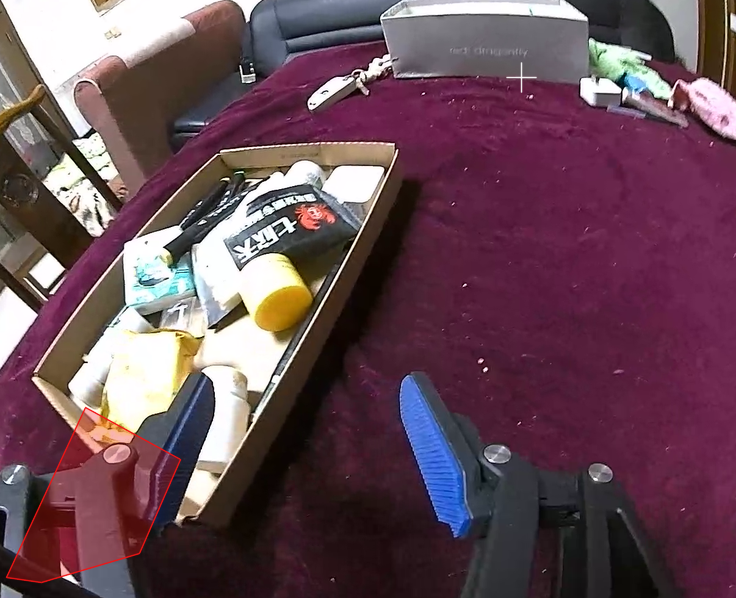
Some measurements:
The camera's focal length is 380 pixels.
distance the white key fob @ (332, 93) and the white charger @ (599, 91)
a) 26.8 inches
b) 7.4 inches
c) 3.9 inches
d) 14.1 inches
d) 14.1 inches
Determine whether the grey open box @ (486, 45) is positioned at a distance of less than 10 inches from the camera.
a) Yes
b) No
b) No
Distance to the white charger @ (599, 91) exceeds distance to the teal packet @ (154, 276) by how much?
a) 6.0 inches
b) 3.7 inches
b) 3.7 inches
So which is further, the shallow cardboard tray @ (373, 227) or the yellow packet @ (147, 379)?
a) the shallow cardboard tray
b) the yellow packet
a) the shallow cardboard tray
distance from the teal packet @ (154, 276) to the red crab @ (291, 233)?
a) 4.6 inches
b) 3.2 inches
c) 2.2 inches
a) 4.6 inches
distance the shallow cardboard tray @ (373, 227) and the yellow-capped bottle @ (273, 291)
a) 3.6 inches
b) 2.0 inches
a) 3.6 inches
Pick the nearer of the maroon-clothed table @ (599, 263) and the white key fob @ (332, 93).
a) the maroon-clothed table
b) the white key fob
a) the maroon-clothed table
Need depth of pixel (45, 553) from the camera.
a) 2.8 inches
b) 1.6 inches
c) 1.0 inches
b) 1.6 inches
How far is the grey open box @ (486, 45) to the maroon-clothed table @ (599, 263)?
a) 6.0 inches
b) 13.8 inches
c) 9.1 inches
b) 13.8 inches
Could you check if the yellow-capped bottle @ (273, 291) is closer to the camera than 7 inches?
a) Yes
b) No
b) No
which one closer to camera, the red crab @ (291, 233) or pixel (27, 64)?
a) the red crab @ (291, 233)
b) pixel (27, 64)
a) the red crab @ (291, 233)
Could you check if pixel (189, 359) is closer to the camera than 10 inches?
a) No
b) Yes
b) Yes
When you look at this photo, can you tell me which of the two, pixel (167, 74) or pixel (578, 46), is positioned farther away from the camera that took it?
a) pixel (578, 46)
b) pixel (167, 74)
b) pixel (167, 74)
